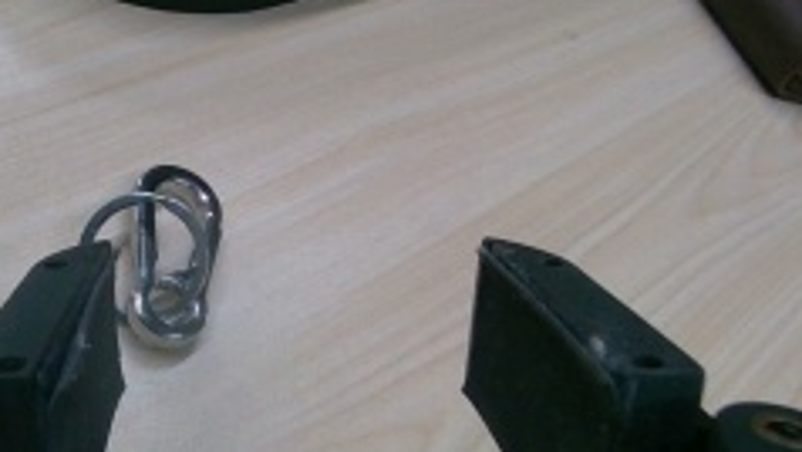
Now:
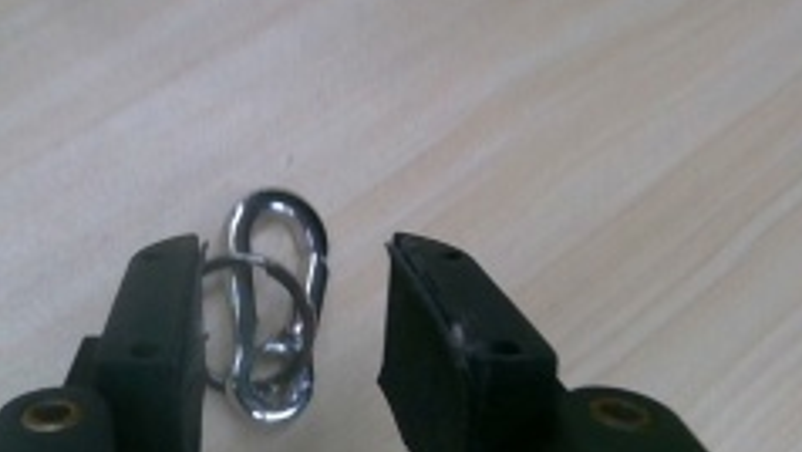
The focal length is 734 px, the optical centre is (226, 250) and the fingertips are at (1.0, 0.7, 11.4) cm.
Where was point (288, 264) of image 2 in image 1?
[189, 209]
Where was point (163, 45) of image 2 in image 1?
[91, 71]
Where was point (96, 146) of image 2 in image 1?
[28, 132]
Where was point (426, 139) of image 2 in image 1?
[306, 157]
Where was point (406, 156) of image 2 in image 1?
[289, 167]
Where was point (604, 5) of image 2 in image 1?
[443, 86]
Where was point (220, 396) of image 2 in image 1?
[126, 328]
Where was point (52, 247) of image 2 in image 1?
out of view
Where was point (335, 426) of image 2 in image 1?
[231, 362]
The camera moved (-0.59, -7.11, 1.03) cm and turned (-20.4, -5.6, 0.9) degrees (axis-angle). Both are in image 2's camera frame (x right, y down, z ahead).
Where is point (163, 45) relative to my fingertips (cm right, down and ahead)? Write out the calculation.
Match in image 1: (91, 71)
Lens distortion: small
Without the rotation = (91, 71) rotated by (20.4, 5.6, -0.9) degrees = (143, -240)
Shift in y = -240 − 45 = -285 px
Pixels from centre = -240 − 250 = -490 px
Depth = (focal length × move down − pixels from centre × move ahead) ÷ shift = (734 × (-7.11) − (-490) × 1.03) ÷ (-285) = (-5218.74 − (-504.7)) ÷ (-285) = -4714.04 ÷ (-285) = 16.5 cm
Right of the camera = (x − centre x) × depth ÷ focal length = (163 − 226) × 16.5 ÷ 734 = -1.4 cm
Down from the camera = (y − centre y) × depth ÷ focal length = (45 − 250) × 16.5 ÷ 734 = -4.6 cm
Offset = (right, down, depth) − fingertips = (-1.4, -4.6, 16.5) − (1.0, 0.7, 11.4) = (-2.4, -5.3, 5.1) cm
Between the fingers? no
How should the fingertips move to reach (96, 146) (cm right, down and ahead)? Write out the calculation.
Match in image 1: (28, 132)
Lens distortion: small
Without the rotation = (28, 132) rotated by (20.4, 5.6, -0.9) degrees = (79, -156)
Shift in y = -156 − 146 = -302 px
Pixels from centre = -156 − 250 = -406 px
Depth = (focal length × move down − pixels from centre × move ahead) ÷ shift = (734 × (-7.11) − (-406) × 1.03) ÷ (-302) = (-5218.74 − (-418.18)) ÷ (-302) = -4800.56 ÷ (-302) = 15.9 cm
Right of the camera = (x − centre x) × depth ÷ focal length = (96 − 226) × 15.9 ÷ 734 = -2.8 cm
Down from the camera = (y − centre y) × depth ÷ focal length = (146 − 250) × 15.9 ÷ 734 = -2.3 cm
Offset = (right, down, depth) − fingertips = (-2.8, -2.3, 15.9) − (1.0, 0.7, 11.4) = (-3.8, -3.0, 4.5) cm
Between the fingers? no
